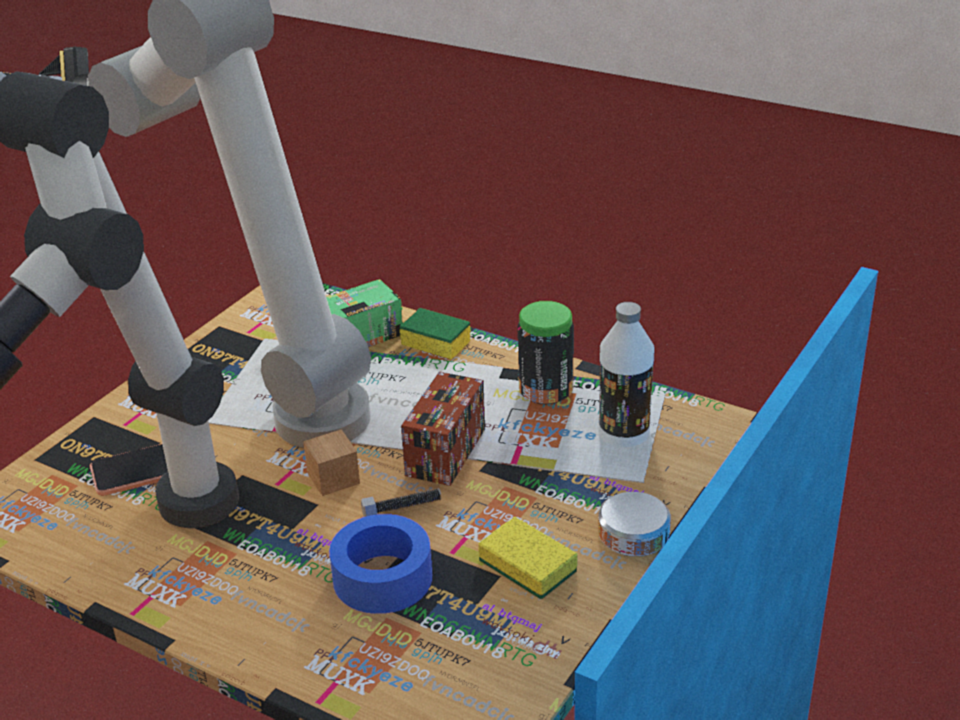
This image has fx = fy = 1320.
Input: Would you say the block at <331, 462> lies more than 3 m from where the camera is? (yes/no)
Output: No.
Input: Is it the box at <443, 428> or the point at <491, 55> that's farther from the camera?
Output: The point at <491, 55>.
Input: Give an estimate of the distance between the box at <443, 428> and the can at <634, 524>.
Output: 0.26 m.
